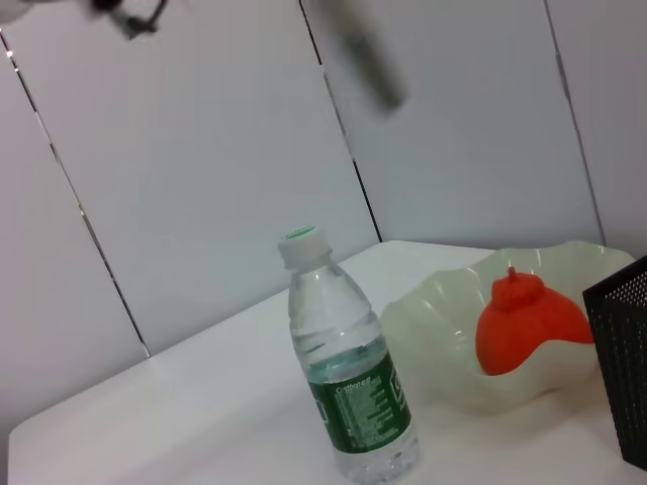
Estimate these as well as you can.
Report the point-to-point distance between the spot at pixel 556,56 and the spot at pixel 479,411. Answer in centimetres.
36.2
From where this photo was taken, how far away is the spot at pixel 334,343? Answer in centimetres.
38.5
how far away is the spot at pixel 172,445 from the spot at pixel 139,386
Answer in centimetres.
19.5
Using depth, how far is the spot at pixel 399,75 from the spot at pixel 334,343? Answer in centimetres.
50.7
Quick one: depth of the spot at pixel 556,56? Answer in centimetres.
60.6
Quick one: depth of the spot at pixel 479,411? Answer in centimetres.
45.2
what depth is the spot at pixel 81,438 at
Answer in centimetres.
65.8
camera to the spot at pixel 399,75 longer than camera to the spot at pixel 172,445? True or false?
True.
